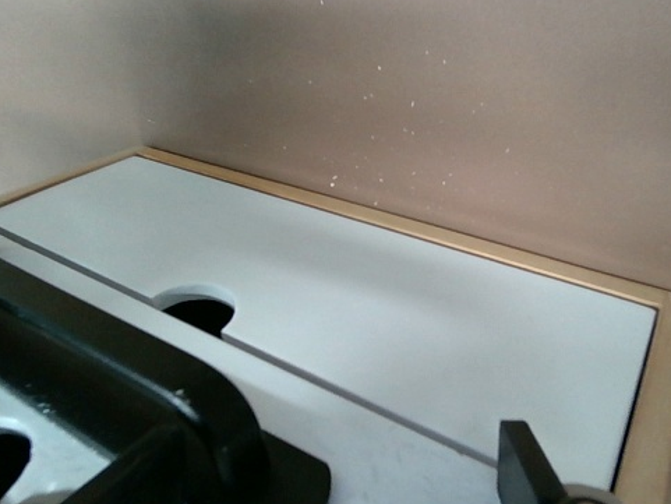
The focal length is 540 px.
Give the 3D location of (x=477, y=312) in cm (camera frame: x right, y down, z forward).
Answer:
(5.6, 2.4, 21.0)

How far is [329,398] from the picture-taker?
0.172 metres

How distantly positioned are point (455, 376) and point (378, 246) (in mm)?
89

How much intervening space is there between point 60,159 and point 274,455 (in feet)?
1.327

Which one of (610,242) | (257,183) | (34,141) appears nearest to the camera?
(610,242)

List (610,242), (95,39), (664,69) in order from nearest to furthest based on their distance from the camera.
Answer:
(664,69) → (610,242) → (95,39)

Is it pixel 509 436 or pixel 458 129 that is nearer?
pixel 509 436

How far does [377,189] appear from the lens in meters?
0.275

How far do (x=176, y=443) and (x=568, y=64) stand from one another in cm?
18.1

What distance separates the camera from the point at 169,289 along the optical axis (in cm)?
24.2

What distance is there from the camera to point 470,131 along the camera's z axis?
0.754 ft

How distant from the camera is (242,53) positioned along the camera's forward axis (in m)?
0.289

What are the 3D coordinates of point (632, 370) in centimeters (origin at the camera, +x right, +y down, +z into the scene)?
(10.1, 4.0, 17.6)

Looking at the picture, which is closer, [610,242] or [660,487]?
[660,487]

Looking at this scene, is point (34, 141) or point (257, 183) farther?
point (34, 141)

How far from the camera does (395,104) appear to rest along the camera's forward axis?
246 mm

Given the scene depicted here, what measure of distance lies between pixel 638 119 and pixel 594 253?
0.060m

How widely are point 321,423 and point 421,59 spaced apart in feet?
0.508

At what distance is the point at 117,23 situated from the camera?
33.8cm

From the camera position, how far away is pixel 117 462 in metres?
0.130

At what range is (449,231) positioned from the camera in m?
0.258

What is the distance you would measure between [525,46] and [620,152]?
5.5cm

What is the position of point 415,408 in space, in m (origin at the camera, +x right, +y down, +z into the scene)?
(0.026, 0.050, 0.174)
